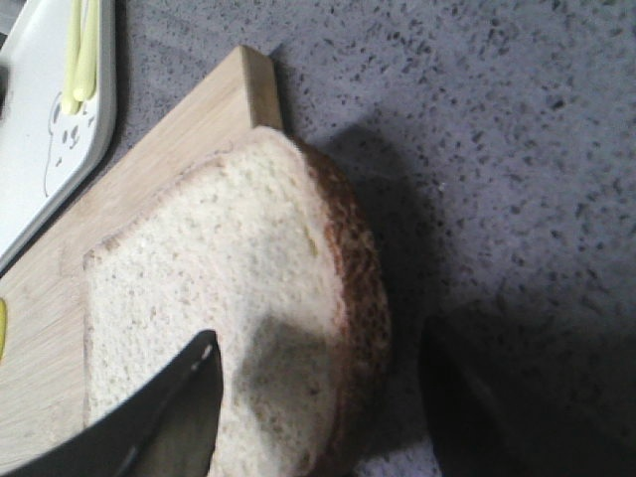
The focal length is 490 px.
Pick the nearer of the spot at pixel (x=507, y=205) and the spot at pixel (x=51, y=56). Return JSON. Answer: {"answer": "spot at pixel (x=507, y=205)"}
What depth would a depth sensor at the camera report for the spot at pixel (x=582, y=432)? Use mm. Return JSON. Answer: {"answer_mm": 68}
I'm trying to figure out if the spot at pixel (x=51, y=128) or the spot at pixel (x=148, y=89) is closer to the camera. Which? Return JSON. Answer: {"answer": "spot at pixel (x=148, y=89)"}
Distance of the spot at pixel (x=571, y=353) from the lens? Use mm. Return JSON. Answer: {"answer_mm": 106}
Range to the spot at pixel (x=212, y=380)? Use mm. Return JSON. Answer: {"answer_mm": 99}
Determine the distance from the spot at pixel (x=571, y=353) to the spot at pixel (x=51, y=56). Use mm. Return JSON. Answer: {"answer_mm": 472}
